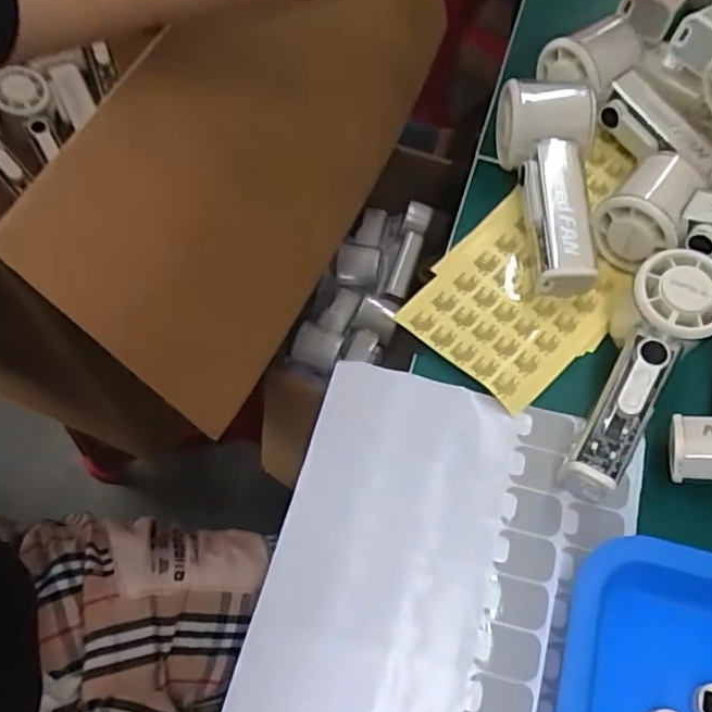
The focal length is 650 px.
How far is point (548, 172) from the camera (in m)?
0.41
